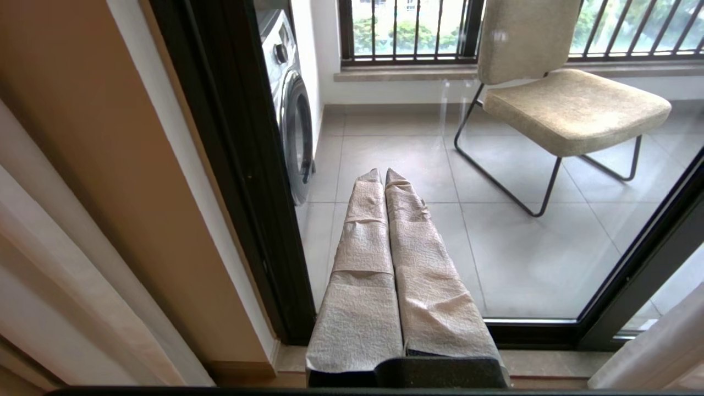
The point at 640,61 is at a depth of 1961 millimeters.
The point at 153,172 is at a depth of 578 millimeters.
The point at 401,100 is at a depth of 2133 millimeters.
